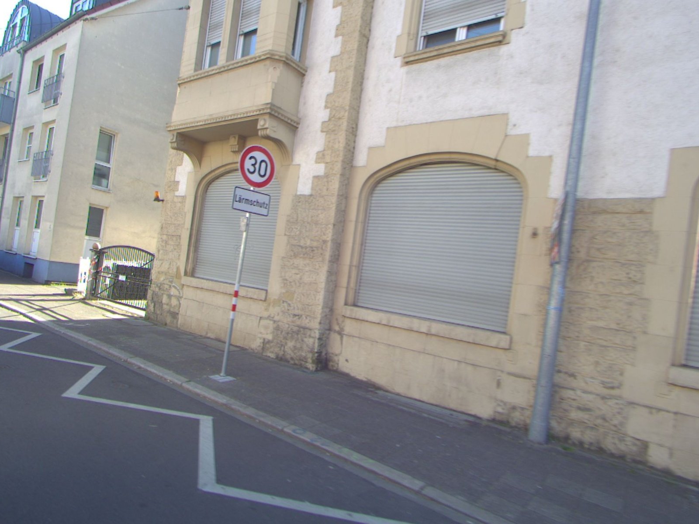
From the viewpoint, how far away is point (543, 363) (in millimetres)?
5114

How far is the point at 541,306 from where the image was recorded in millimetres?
5528

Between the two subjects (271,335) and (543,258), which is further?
(271,335)

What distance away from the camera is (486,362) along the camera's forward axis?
5.83m

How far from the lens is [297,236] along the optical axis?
7.65 m

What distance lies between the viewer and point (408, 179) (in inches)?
278

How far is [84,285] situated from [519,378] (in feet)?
41.4

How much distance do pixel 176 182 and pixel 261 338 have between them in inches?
178

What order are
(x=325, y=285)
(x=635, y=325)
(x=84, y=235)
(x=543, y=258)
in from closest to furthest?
1. (x=635, y=325)
2. (x=543, y=258)
3. (x=325, y=285)
4. (x=84, y=235)

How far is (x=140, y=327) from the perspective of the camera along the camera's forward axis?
9.17 meters

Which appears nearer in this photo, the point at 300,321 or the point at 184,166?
the point at 300,321

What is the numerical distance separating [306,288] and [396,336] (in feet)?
5.77

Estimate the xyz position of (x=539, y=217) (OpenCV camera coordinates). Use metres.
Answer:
(2.42, -0.54, 5.68)

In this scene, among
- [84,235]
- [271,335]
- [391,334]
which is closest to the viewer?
[391,334]

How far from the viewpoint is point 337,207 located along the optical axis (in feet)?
23.7

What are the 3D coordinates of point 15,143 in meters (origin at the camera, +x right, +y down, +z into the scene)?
(-13.96, -4.76, 17.44)

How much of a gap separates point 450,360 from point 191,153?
22.4 feet

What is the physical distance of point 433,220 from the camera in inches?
265

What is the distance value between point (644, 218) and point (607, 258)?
55cm

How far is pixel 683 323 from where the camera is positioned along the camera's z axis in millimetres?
4846

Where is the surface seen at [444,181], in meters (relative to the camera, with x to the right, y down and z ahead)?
(1.43, -1.18, 6.69)

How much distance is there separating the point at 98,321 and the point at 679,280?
404 inches

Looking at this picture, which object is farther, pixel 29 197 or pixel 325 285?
pixel 29 197
